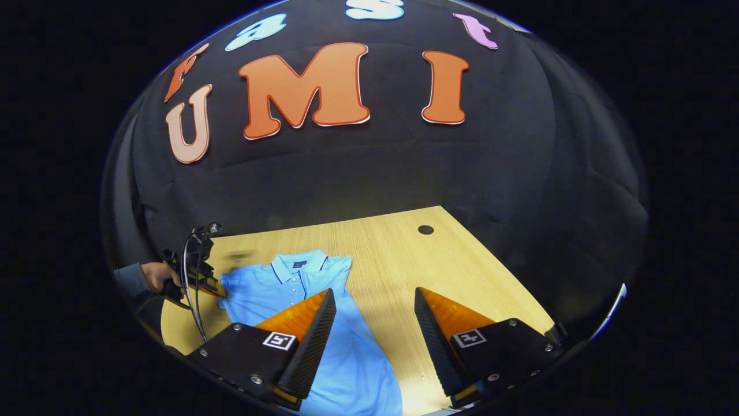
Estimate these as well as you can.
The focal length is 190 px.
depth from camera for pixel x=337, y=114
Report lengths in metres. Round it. about 0.41 metres
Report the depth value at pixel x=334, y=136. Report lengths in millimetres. about 452 millimetres
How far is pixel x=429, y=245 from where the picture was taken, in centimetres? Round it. about 51 centimetres
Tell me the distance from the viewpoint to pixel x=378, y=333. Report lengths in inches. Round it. about 11 inches
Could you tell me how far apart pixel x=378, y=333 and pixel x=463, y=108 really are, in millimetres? about 694 millimetres
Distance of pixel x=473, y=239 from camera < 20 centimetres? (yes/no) no
